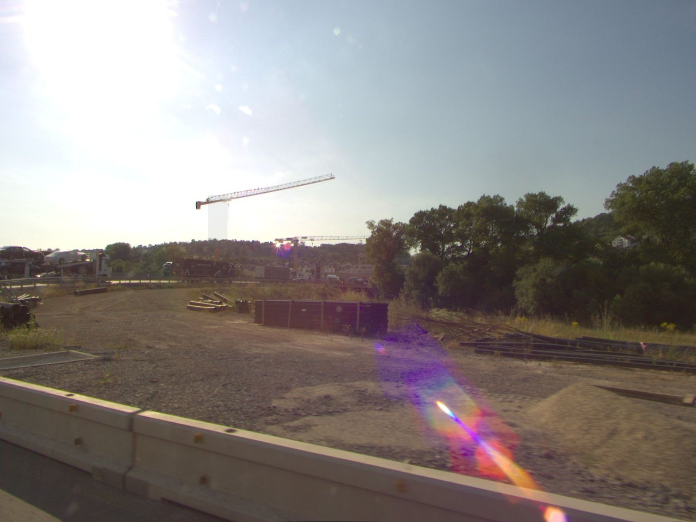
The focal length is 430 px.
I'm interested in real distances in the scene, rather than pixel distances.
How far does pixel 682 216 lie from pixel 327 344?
9413 centimetres

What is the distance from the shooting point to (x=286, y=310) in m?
16.9

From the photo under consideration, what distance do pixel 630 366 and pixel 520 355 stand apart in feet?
7.25

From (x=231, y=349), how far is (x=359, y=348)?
3.42 metres

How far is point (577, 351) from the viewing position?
37.2 feet

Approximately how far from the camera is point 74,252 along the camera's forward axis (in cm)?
5341

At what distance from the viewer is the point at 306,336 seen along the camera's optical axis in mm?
13991

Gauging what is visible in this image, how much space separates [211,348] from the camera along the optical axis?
10.9 m

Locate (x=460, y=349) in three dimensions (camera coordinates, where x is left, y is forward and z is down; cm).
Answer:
(-304, 1176, 233)

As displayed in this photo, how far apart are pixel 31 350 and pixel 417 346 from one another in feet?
30.8

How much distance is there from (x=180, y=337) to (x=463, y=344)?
839 cm

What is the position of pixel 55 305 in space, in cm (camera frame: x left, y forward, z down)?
(2179, 3069, 319)

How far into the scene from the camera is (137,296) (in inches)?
1649

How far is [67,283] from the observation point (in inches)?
1753

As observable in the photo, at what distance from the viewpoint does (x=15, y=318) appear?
13723 millimetres

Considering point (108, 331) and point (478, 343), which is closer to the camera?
point (478, 343)

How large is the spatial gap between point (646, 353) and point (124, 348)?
13.3 metres

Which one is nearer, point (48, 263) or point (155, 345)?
point (155, 345)

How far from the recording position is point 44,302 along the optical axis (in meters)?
32.3

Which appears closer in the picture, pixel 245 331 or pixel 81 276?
pixel 245 331

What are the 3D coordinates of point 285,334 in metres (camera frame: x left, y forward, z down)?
(2.13, 14.37, 2.39)

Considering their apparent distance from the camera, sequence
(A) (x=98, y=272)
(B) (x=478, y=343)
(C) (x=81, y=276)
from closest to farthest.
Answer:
(B) (x=478, y=343) < (C) (x=81, y=276) < (A) (x=98, y=272)

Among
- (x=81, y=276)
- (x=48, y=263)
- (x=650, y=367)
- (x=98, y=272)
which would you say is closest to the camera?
(x=650, y=367)
